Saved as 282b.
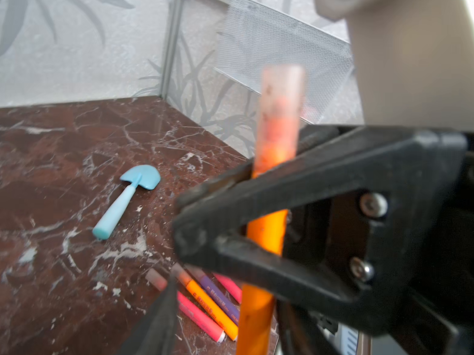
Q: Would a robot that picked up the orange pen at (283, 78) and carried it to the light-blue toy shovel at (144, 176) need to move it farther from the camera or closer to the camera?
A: Farther.
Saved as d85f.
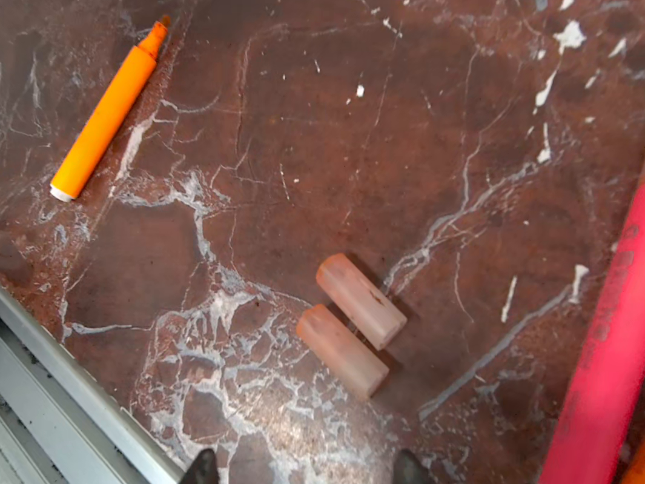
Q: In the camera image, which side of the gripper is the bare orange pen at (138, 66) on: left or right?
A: Left.
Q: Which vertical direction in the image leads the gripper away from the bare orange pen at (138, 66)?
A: Down.
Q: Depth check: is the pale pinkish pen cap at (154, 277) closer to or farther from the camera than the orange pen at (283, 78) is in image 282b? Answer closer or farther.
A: Farther.
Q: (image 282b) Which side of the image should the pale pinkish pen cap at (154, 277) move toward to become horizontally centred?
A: Right.
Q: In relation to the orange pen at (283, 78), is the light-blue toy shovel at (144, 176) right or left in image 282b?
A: Left.
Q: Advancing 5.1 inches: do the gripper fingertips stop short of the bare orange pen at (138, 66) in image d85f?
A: Yep.
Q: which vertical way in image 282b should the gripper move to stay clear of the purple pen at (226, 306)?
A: Up.
